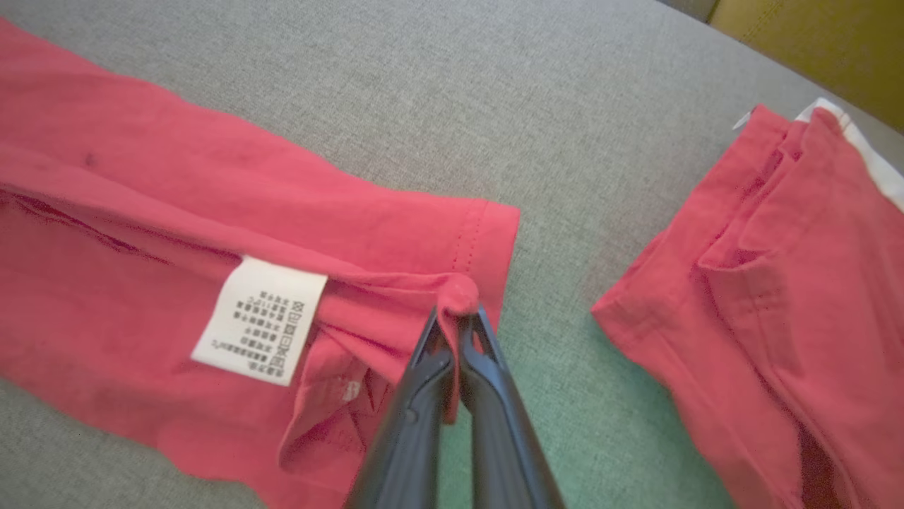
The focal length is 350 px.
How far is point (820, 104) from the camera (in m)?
0.153
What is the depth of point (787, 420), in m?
0.104
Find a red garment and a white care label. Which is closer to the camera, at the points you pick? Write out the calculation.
Red garment: at (155, 189), depth ≈ 12.6 cm
White care label: at (284, 295), depth ≈ 10.3 cm
Compare the depths: 10.3 < 12.6
Answer: white care label
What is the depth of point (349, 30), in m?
0.180
